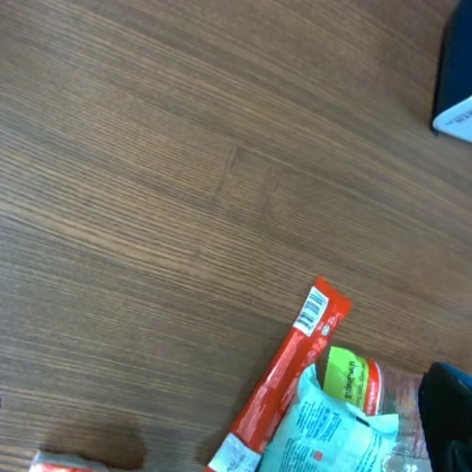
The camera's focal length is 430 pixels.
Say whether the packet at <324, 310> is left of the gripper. no
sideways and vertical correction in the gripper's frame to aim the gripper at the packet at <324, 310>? right 8.3 cm, down 11.0 cm
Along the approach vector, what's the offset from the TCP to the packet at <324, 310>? 18.2 cm
